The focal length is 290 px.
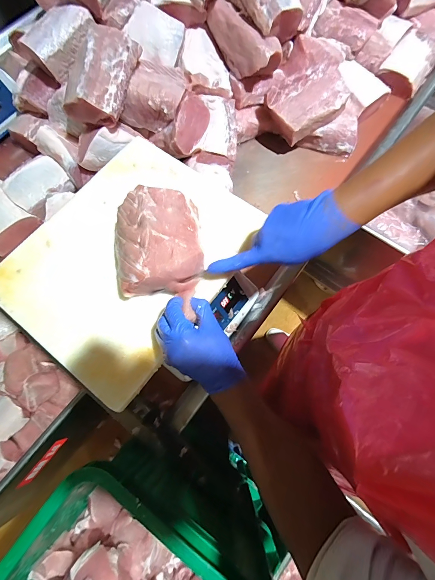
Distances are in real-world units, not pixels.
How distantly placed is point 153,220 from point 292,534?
41.1cm

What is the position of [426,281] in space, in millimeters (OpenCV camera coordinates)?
(163, -7, 225)

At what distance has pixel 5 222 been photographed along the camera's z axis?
24.80 inches

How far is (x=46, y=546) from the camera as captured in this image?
17.55 inches

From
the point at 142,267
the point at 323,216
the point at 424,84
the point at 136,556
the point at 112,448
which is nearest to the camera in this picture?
the point at 323,216

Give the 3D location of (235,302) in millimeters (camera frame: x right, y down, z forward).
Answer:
(33, 23, 542)

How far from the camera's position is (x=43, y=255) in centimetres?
47.0

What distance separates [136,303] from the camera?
0.442 metres

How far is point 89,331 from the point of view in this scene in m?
0.425

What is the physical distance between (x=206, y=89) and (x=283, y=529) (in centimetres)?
80.6

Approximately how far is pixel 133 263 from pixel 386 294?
0.990 feet

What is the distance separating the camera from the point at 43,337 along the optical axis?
42.2cm

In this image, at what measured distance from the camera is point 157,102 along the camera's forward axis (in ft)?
1.990

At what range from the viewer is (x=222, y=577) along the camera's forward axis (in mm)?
330

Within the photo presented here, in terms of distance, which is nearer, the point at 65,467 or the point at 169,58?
the point at 169,58

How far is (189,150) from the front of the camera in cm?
64.8

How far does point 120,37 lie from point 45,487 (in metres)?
1.453

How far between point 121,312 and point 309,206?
0.999ft

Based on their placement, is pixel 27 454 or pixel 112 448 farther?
pixel 112 448

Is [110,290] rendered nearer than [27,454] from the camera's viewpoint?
Yes

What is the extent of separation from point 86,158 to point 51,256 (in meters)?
0.265

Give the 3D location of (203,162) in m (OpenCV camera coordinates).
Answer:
(-0.031, -0.287, 0.652)

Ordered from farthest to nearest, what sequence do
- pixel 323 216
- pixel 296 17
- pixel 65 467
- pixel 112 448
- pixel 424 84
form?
pixel 112 448 → pixel 65 467 → pixel 424 84 → pixel 296 17 → pixel 323 216
